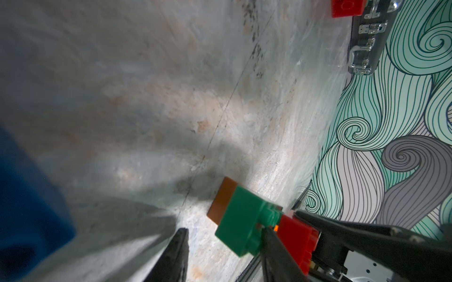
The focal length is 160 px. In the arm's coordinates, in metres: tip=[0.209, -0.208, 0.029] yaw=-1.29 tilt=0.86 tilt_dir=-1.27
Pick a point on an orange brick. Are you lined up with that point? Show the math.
Orange brick: pixel (222, 197)
Spot straight below the gripper: (223, 233)
Error right in the picture ≈ 0.019 m
Error up in the picture ≈ 0.002 m
Picture right, in the arm's axes = (cos(yaw), sin(yaw)) = (cos(-1.29), sin(-1.29)) = (0.277, -0.961)
Picture up, in the arm's axes = (-sin(yaw), cos(yaw)) = (0.961, 0.277)
Move = error right * picture right + error up * picture up = 0.019 * (0.277, -0.961) + 0.002 * (0.961, 0.277) = (0.007, -0.018) m
Target = tip + move = (0.209, -0.208) + (0.007, -0.018) = (0.216, -0.226) m
Distance to move = sqrt(0.007^2 + (-0.018)^2) = 0.019 m
Lined up (within 0.02 m)? 0.019 < 0.02, so yes
